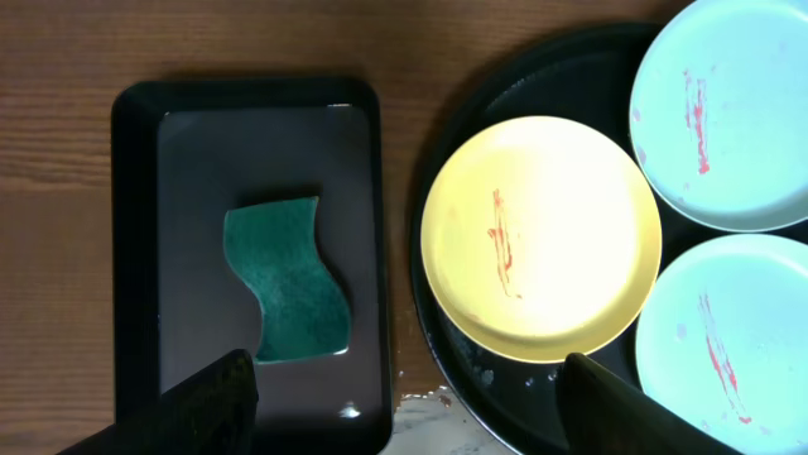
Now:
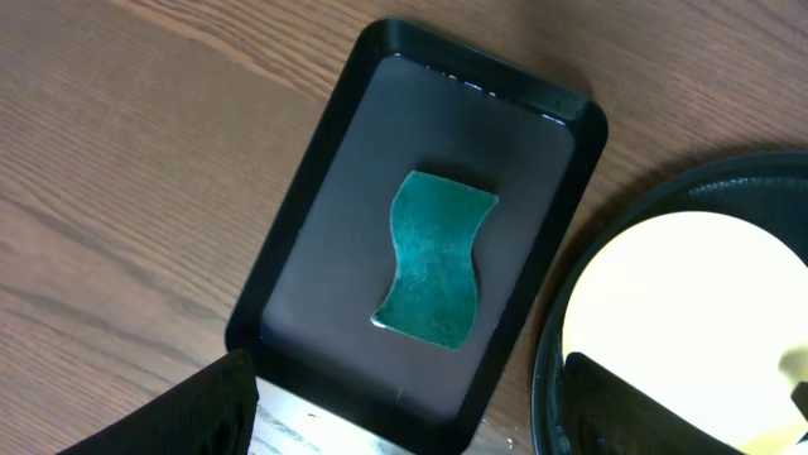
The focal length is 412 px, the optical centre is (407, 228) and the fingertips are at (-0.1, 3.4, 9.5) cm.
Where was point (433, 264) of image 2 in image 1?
[284, 285]
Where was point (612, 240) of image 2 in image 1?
[432, 185]
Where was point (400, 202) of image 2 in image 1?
[230, 246]
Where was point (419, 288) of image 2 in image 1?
[284, 312]
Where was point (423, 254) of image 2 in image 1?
[273, 281]
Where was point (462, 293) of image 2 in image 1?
[326, 297]
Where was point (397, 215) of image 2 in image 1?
[233, 259]
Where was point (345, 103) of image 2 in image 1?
[138, 179]
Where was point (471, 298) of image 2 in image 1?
[336, 297]
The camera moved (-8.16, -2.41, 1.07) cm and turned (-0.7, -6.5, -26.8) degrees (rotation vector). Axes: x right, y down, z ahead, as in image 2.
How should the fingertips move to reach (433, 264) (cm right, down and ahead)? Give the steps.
Match in image 1: (284, 285)
Lens distortion: small
With the camera's turn undone = (284, 285) rotated by (0.7, 6.5, 26.8) degrees = (321, 229)
Parallax in x = 321 - 433 = -112 px
Pixels from centre = 321 - 407 = -86 px
Depth = (focal length × move right - pixels from centre × move ahead) / parallax = (412 × (-8.16) - (-86) × 1.07) / (-112) = (-3361.92 - (-92.02)) / (-112) = -3269.9 / (-112) = 29.2 cm
Right of the camera = (x - centre x) × depth / focal length = (433 - 407) × 29.2 / 412 = 1.8 cm
Down from the camera = (y - centre y) × depth / focal length = (264 - 228) × 29.2 / 412 = 2.6 cm
From the fingertips = (right, down, depth) - fingertips = (1.8, 2.6, 29.2) - (-0.1, 3.4, 9.5) = (1.9, -0.8, 19.7) cm
Between the fingers? no
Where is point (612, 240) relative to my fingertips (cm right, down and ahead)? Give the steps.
Match in image 1: (432, 185)
Lens distortion: small
With the camera's turn undone = (432, 185) rotated by (0.7, 6.5, 26.8) degrees = (496, 206)
Parallax in x = 496 - 612 = -116 px
Pixels from centre = 496 - 407 = 89 px
Depth = (focal length × move right - pixels from centre × move ahead) / parallax = (412 × (-8.16) - 89 × 1.07) / (-116) = (-3361.92 - 95.23) / (-116) = -3457.15 / (-116) = 29.8 cm
Right of the camera ≈ 15.0 cm
Down from the camera ≈ 0.9 cm
From the fingertips = (right, down, depth) - fingertips = (15.0, 0.9, 29.8) - (-0.1, 3.4, 9.5) = (15.1, -2.5, 20.3) cm
Between the fingers? no
